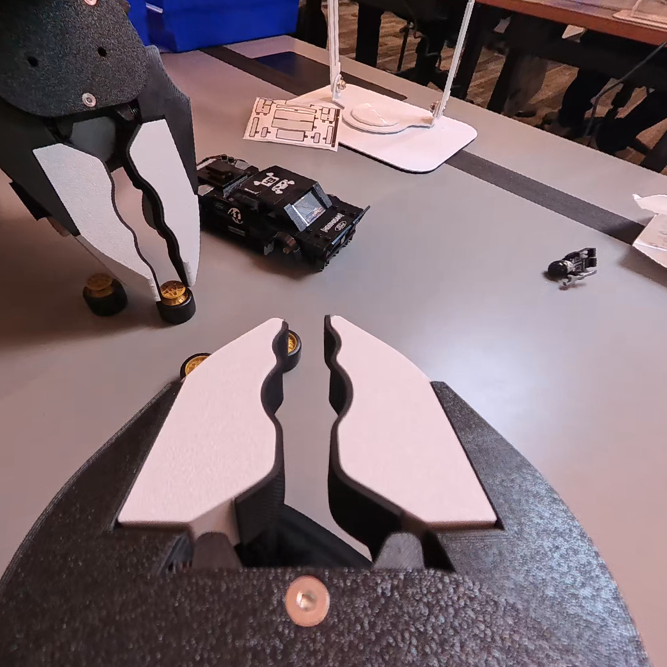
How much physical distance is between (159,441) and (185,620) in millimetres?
38

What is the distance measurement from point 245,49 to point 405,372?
2.423 feet

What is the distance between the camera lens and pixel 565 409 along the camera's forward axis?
231mm

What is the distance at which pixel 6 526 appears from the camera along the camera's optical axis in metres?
0.15

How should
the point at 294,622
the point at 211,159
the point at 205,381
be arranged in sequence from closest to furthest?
the point at 294,622 < the point at 205,381 < the point at 211,159

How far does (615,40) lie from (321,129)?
144.5cm

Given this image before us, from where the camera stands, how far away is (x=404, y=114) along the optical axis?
488mm

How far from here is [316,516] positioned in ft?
0.56

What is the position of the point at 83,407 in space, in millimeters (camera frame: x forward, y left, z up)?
(189, 138, -41)

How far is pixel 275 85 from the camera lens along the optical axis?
533 mm

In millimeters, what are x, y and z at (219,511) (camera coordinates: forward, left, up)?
(62, 20, -32)

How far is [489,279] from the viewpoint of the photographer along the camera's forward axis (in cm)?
30.5

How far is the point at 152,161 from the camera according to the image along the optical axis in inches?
7.72

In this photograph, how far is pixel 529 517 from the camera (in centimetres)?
6.5

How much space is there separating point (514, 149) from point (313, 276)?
13.95 inches

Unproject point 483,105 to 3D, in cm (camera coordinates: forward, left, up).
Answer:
(261.7, -99.7, 153.8)

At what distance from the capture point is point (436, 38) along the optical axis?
1601 millimetres

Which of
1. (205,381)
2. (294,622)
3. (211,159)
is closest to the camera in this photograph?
(294,622)

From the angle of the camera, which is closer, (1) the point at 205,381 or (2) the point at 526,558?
(2) the point at 526,558

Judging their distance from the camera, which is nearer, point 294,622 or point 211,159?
point 294,622

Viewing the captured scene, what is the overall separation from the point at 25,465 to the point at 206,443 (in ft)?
0.52

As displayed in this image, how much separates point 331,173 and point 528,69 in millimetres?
2000
